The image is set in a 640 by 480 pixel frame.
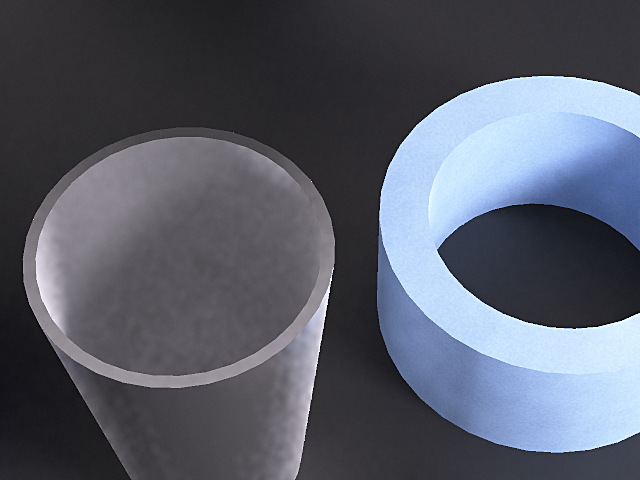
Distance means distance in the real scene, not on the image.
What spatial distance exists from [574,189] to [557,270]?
1.07 inches

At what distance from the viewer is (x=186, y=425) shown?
33.3 cm

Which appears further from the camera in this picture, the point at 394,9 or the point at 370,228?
the point at 394,9

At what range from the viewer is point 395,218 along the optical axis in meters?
0.409

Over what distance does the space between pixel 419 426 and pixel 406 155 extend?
0.081 metres

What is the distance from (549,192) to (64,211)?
0.181 meters

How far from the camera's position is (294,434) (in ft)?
1.235

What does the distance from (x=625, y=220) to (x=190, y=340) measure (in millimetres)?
146

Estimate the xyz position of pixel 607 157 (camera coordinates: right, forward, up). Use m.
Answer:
(0.089, 0.440, 0.025)

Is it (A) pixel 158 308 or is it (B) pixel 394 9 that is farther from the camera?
(B) pixel 394 9

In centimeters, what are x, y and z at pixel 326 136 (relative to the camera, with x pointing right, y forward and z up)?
(0.2, 48.7, 3.5)

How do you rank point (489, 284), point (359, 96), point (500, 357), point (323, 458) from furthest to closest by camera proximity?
1. point (359, 96)
2. point (489, 284)
3. point (323, 458)
4. point (500, 357)

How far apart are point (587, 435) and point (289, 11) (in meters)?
0.198

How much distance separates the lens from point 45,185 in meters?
0.478

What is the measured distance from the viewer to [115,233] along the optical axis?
36.8cm

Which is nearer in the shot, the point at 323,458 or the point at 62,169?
the point at 323,458

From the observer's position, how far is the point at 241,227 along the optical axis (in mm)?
374

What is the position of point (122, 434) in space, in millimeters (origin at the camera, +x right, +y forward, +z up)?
(-49, 351, -48)

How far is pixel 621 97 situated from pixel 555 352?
0.093 metres

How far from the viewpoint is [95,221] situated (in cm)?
35.9

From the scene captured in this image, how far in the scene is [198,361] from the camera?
16.69 inches

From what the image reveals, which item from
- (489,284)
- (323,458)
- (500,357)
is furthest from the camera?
(489,284)

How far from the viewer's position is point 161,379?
1.028 ft
